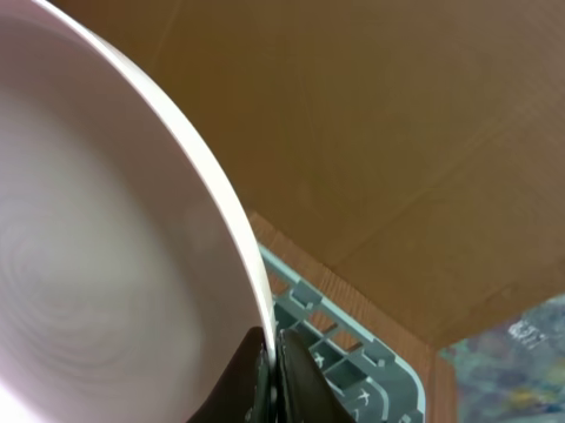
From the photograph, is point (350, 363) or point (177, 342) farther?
point (350, 363)

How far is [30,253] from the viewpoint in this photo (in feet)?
0.475

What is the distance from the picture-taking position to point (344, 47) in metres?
0.410

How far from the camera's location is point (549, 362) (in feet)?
1.699

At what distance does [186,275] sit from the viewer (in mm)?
128

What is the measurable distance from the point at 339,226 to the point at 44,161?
0.419 m

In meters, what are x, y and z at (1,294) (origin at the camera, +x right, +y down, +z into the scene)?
(-0.118, 0.035, 0.155)

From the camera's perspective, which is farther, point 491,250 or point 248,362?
point 491,250

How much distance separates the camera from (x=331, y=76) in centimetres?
42.9

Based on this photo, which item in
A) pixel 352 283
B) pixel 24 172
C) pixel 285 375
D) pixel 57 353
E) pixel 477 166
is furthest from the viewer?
pixel 352 283

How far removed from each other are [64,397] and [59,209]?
0.286 feet

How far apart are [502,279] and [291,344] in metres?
0.477

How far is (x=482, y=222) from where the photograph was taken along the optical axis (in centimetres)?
44.7

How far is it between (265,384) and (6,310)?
143 mm

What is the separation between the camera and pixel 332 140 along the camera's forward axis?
46.2cm

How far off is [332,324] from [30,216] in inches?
11.94

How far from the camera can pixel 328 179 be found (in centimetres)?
48.7

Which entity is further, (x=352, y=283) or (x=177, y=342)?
(x=352, y=283)

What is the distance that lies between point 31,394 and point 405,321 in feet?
1.610

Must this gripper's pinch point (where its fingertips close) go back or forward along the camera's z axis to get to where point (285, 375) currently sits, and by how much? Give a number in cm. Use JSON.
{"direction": "back", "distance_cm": 2.5}

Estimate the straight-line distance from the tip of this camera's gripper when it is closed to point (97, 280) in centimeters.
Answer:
8.2

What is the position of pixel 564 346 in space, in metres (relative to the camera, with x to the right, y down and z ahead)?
(0.362, 0.173, 0.497)

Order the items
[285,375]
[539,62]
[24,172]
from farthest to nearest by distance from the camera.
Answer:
[539,62]
[24,172]
[285,375]

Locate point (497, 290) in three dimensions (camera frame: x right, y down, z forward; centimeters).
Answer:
(26.9, 10.0, 48.3)

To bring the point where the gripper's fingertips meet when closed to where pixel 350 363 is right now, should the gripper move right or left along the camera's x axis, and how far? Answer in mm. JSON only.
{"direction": "right", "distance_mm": 72}

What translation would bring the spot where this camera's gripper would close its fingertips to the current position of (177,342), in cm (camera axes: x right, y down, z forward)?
(-3.6, 1.4, 4.6)

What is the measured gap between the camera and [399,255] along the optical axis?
1.657 feet
